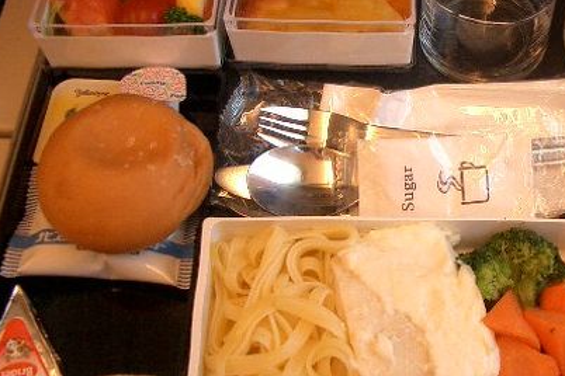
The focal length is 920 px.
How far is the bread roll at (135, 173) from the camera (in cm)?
42.4
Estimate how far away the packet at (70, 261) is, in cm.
44.3
